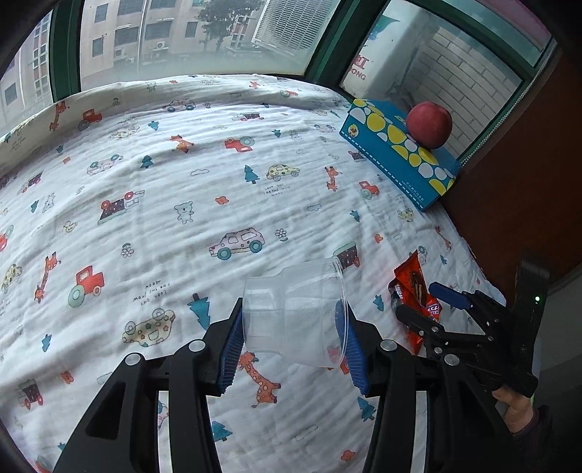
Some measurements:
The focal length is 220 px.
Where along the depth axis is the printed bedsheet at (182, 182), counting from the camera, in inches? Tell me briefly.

I'd estimate 8.8 inches.

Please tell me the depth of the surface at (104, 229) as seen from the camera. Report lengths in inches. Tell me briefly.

Maybe 6.5 inches.

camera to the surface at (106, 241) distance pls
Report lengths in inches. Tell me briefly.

It's 6.4 inches away.

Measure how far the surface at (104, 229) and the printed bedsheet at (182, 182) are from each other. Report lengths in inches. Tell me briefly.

Just about 4.0 inches.

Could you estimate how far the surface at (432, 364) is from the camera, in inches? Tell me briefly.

Its depth is about 2.6 inches.

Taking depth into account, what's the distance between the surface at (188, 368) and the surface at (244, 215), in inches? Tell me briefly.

It comes to 7.2 inches.

